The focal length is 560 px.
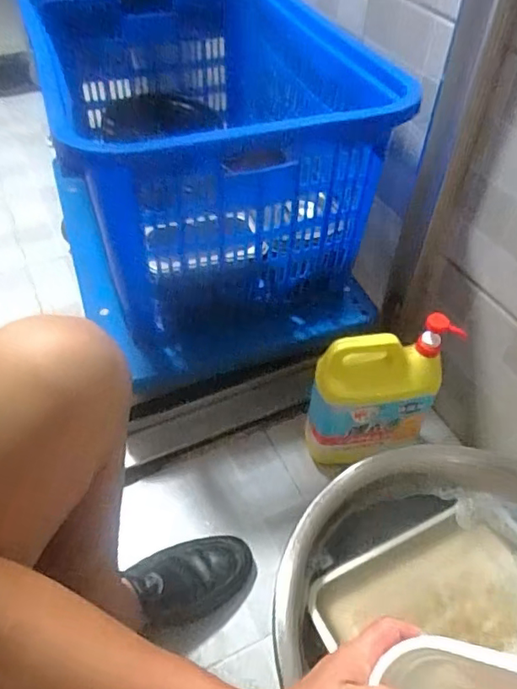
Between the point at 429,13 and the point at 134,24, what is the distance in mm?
662

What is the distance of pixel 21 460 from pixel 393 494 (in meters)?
0.544

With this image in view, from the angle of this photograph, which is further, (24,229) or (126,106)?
(24,229)

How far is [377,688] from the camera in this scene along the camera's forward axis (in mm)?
379

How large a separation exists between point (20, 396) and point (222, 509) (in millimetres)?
545

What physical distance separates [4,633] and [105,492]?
0.156 m

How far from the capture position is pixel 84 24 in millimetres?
1124

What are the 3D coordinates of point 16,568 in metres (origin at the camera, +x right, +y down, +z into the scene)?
(-0.174, 0.161, 0.404)

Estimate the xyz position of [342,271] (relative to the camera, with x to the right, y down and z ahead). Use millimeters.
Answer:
(137, -118, 907)

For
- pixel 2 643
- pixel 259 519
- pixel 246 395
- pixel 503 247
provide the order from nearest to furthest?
pixel 2 643
pixel 503 247
pixel 259 519
pixel 246 395

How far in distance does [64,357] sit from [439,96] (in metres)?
0.650

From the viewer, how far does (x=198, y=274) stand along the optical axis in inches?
30.63

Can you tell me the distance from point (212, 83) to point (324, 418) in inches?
33.44

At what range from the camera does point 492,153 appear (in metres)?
0.750

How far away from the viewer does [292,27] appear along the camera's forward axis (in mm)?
1012

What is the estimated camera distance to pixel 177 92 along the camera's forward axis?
1223 millimetres

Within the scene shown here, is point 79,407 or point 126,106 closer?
point 79,407

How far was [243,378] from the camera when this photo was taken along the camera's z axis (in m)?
0.971

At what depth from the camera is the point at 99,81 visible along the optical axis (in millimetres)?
1160

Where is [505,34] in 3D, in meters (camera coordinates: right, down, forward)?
(0.286, -0.359, 0.638)

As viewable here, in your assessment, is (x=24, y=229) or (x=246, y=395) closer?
(x=246, y=395)

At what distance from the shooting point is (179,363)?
0.888m

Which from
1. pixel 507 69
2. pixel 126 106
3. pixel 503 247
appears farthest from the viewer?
pixel 126 106
